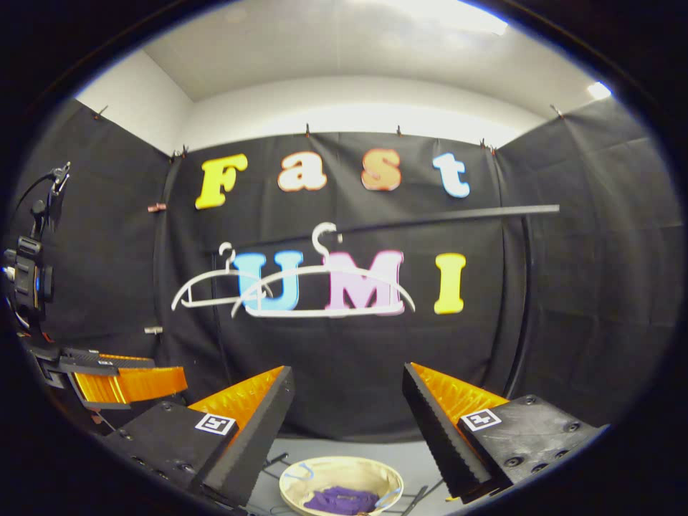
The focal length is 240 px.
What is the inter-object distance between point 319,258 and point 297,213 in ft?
0.836

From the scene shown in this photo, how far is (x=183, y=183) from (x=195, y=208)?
23.1cm

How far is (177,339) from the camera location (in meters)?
0.872

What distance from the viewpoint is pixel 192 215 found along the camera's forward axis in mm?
973

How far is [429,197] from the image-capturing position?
1.023 m

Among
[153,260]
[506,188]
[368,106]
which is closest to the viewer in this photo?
[153,260]

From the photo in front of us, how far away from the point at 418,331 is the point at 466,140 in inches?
53.03

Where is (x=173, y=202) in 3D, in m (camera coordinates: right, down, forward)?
(-0.936, -0.355, 0.965)

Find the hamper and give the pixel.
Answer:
[342, 473]

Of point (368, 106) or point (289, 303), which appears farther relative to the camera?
point (368, 106)

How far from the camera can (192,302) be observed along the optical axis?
3.027 ft

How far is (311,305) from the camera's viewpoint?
945mm

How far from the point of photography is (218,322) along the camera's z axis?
0.928 meters

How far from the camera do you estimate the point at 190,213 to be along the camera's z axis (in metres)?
0.971

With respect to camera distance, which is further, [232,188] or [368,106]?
[368,106]

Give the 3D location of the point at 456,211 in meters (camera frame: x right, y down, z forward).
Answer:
(0.558, -0.267, 1.012)

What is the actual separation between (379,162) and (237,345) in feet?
4.034

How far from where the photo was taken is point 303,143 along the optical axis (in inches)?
41.83
